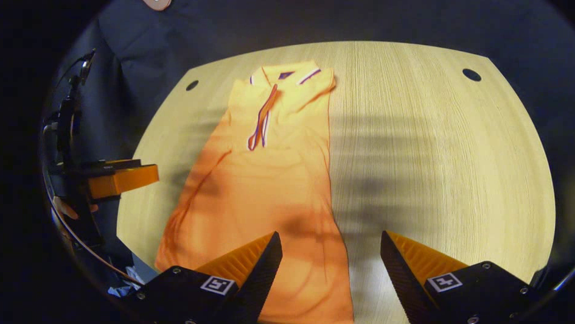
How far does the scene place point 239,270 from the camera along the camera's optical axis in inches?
3.81

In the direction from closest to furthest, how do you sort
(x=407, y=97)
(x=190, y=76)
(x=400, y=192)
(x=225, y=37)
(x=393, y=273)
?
(x=393, y=273), (x=400, y=192), (x=407, y=97), (x=225, y=37), (x=190, y=76)

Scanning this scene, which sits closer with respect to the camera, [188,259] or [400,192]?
[400,192]

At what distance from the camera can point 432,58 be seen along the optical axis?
0.331 m

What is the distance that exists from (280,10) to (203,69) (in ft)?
1.318

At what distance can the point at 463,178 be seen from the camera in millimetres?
201

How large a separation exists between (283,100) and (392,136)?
0.746 feet

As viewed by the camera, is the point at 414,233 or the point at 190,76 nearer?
the point at 414,233

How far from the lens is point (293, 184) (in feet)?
0.941

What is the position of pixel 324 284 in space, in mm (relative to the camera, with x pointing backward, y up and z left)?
(-205, -182, -38)

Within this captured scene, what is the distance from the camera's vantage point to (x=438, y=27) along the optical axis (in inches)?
10.82

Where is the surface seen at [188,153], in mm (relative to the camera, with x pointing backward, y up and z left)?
(-407, 19, 229)

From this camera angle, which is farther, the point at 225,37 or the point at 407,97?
the point at 225,37

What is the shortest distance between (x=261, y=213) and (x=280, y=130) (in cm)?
16.5

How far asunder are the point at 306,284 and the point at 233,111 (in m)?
0.396

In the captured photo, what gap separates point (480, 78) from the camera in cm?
25.6

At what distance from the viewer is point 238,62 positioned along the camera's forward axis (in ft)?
1.828

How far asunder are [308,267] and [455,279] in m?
0.203

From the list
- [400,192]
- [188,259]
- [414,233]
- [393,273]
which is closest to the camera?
[393,273]

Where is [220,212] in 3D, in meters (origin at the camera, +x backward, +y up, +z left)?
(-0.294, -0.092, 0.111)

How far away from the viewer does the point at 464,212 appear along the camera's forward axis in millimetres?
180

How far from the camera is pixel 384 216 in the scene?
0.742 feet

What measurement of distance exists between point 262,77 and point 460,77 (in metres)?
0.493
